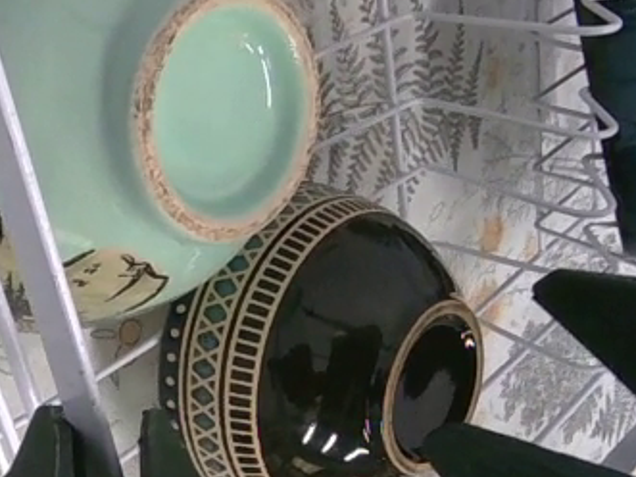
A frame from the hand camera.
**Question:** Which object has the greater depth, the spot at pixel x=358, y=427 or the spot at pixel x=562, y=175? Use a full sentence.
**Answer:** Seen from the camera, of the spot at pixel x=358, y=427 and the spot at pixel x=562, y=175 the further one is the spot at pixel x=562, y=175.

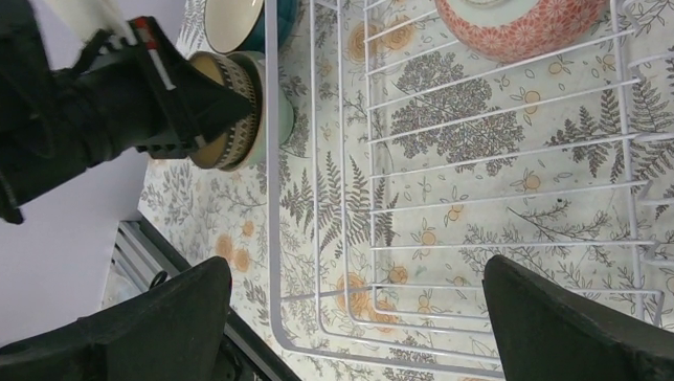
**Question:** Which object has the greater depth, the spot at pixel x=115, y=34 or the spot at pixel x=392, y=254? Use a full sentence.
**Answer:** Seen from the camera, of the spot at pixel x=115, y=34 and the spot at pixel x=392, y=254 the further one is the spot at pixel x=392, y=254.

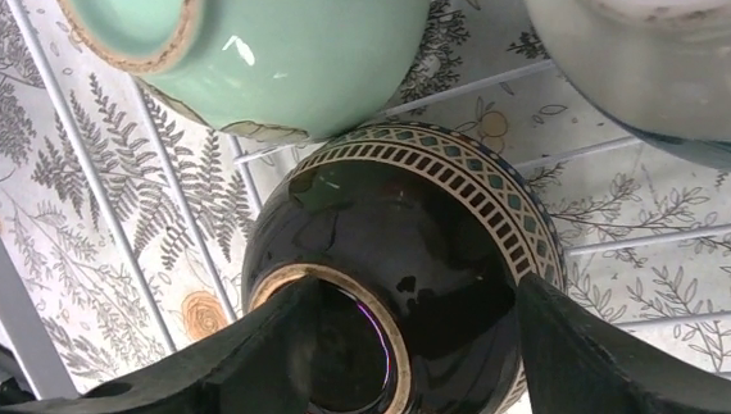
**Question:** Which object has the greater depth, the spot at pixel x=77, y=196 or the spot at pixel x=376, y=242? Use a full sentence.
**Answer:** Seen from the camera, of the spot at pixel x=77, y=196 and the spot at pixel x=376, y=242 the further one is the spot at pixel x=77, y=196.

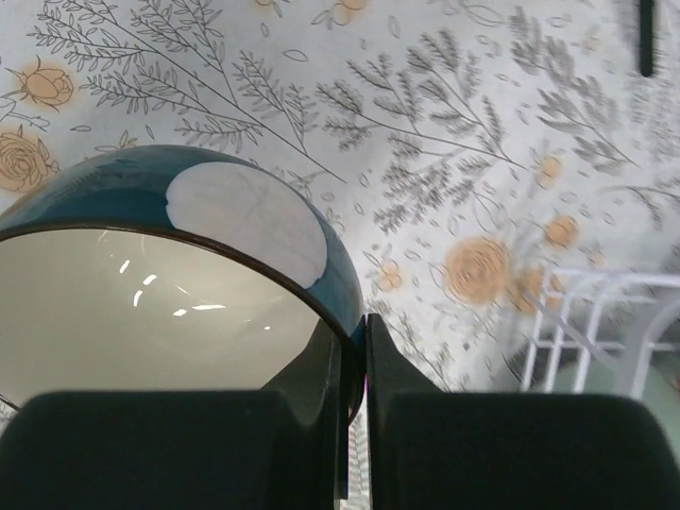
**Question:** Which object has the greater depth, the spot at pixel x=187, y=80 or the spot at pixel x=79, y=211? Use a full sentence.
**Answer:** Seen from the camera, of the spot at pixel x=187, y=80 and the spot at pixel x=79, y=211 the further one is the spot at pixel x=187, y=80.

